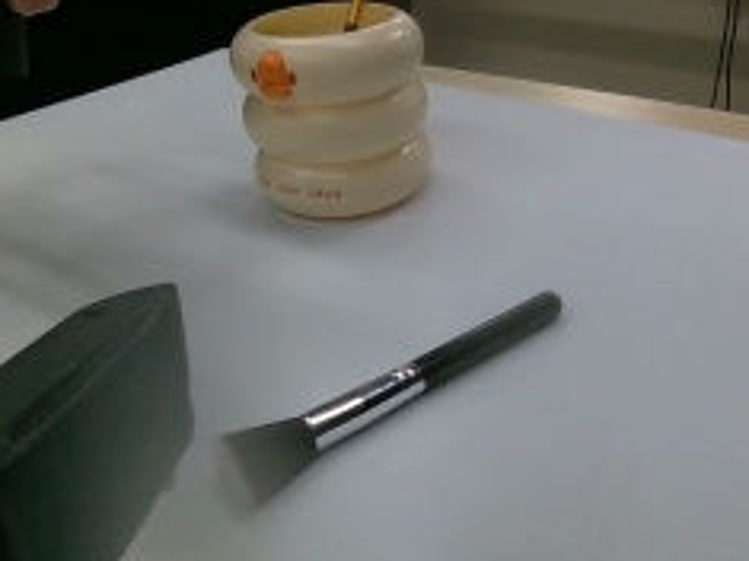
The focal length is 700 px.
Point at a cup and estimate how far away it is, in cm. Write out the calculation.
Location: (333, 119)
Endpoints: (243, 115), (425, 104)
Span in pixels = √((425 - 243)² + (115 - 104)²) = 182 px
Real span ≈ 9.6 cm
Distance = focal length · real span / span in pixels = 700 · 9.6 / 182 = 36.9 cm
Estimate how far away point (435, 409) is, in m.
0.254
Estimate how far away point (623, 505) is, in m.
0.213
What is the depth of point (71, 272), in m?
0.352
